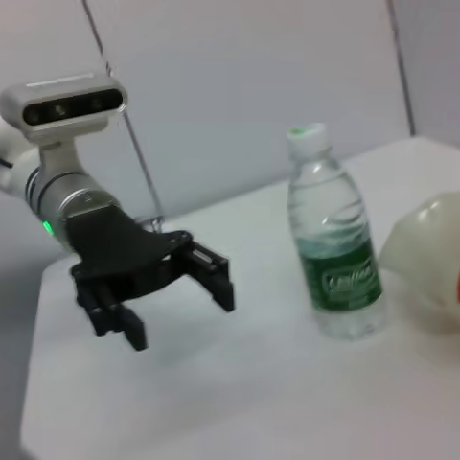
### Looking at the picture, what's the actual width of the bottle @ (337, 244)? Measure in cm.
Around 5.8 centimeters across.

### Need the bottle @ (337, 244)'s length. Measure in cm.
That's around 17.8 centimeters.

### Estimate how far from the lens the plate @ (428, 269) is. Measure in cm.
The depth is 49.9 centimeters.

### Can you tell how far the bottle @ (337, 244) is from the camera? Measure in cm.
Maybe 44.6 centimeters.

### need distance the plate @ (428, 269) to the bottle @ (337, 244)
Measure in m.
It comes to 0.107 meters.

